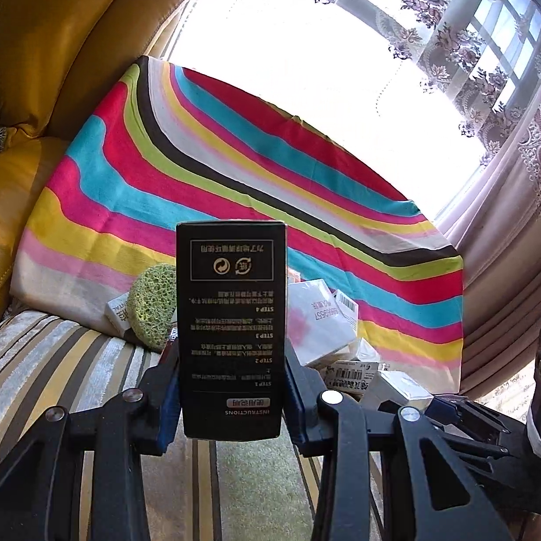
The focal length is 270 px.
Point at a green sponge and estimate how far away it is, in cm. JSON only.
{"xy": [152, 308], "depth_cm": 20.8}
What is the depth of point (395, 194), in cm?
71.7
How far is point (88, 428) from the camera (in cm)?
6.4
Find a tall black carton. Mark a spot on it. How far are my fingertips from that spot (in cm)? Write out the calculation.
Where the fingertips would meet: pixel (230, 344), depth ≈ 13.1 cm
Tall black carton: pixel (230, 300), depth ≈ 9.0 cm
Ahead = object depth − fingertip depth = 9.0 − 13.1 = -4.1 cm
Right of the fingertips ≈ 0.0 cm
Down from the fingertips ≈ -2.6 cm
Distance = √(ahead² + right² + down²) = √((-4.1)² + 0.0² + (-2.6)²) = 4.9 cm
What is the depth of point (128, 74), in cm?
27.4
